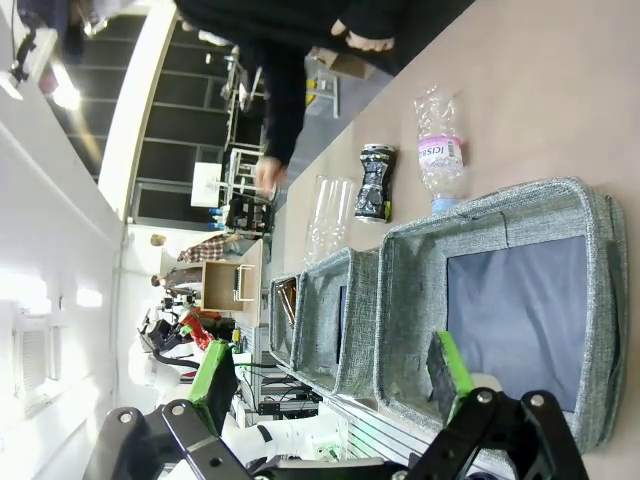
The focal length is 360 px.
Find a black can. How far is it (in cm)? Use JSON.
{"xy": [374, 181], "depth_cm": 58.9}
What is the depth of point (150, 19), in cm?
533.0
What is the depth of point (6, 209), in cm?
186.6
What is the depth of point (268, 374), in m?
2.301
